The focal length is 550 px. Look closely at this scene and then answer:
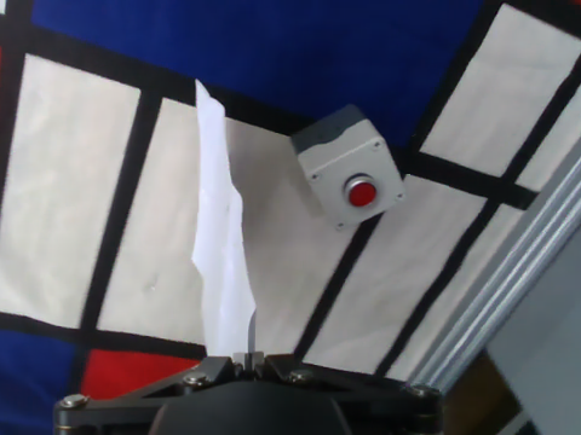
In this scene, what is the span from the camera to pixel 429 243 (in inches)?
25.64

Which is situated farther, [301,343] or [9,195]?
[301,343]

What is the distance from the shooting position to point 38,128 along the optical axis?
491 millimetres

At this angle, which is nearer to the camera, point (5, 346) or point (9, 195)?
point (9, 195)

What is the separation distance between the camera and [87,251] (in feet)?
1.878

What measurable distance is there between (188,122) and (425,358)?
1.530 ft

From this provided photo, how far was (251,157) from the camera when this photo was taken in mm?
547

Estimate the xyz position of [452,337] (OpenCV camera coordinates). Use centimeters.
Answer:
(21.3, 15.9, 74.0)

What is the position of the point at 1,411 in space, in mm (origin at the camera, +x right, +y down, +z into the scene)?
(-345, 233, 642)

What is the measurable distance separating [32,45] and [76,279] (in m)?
0.255

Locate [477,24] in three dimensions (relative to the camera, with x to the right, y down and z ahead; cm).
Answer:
(17.2, -17.8, 51.7)

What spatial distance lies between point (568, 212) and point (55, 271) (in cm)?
58.4

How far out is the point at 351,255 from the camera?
0.641 metres

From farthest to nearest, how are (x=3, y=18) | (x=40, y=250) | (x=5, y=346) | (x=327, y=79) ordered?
(x=5, y=346) → (x=40, y=250) → (x=327, y=79) → (x=3, y=18)

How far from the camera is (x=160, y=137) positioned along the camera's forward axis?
518mm

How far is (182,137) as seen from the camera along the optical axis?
0.522 metres

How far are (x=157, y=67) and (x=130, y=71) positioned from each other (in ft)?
0.082

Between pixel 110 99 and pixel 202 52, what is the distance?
3.72 inches

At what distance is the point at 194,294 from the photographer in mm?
629

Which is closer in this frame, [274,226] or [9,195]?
[9,195]

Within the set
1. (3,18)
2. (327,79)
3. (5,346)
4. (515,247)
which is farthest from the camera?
(515,247)

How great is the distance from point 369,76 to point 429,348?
40.1cm

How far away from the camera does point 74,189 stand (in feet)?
1.741
